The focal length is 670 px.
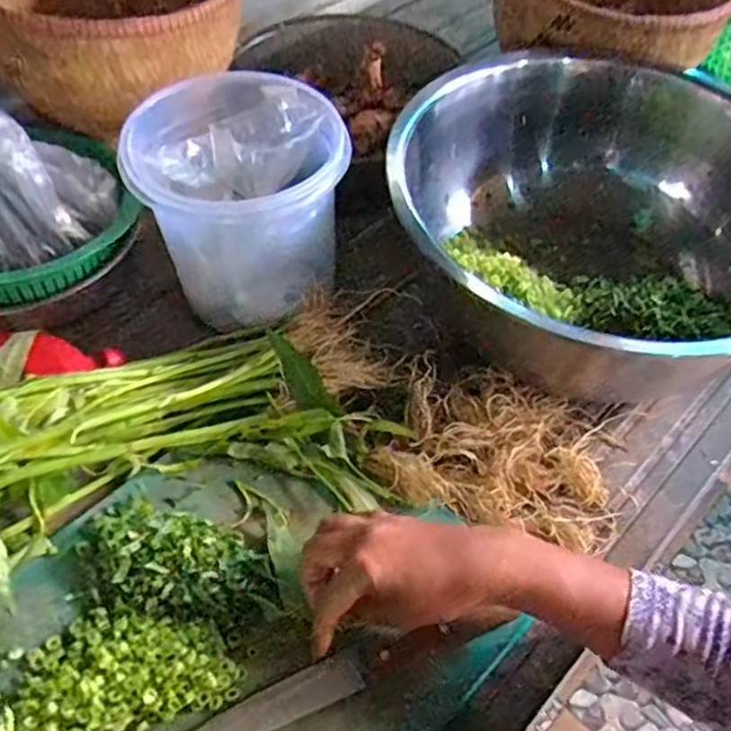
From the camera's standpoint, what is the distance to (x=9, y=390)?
50.9 cm

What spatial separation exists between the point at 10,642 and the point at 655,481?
50.4 centimetres

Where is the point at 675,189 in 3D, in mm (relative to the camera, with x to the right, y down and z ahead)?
(306, -172, 660)

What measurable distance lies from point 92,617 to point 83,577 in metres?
0.035

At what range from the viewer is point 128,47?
577 mm

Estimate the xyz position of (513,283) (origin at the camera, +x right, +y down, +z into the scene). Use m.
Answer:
(0.126, -0.068, 0.566)

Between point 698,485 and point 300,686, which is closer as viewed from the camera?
point 300,686

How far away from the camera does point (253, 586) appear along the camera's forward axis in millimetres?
460

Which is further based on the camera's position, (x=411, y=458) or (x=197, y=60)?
(x=197, y=60)

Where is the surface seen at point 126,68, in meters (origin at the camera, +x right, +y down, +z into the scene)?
(-0.199, -0.247, 0.590)

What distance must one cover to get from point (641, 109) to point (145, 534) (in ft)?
1.910

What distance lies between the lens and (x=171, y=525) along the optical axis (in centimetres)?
47.7

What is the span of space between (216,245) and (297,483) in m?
0.217

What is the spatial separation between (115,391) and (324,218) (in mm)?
226

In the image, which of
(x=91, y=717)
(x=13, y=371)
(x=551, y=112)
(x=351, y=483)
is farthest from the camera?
(x=551, y=112)

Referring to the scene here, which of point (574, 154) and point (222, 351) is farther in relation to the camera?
point (574, 154)

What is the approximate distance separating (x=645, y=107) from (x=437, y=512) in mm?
439

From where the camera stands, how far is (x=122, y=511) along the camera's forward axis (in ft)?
1.657

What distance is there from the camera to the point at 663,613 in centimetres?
37.1

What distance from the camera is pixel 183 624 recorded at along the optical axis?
0.442 meters

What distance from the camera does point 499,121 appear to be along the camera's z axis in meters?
0.640

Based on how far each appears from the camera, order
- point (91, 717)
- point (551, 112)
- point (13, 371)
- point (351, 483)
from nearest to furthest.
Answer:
point (91, 717)
point (351, 483)
point (13, 371)
point (551, 112)

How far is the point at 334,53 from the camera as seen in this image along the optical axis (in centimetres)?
79.6
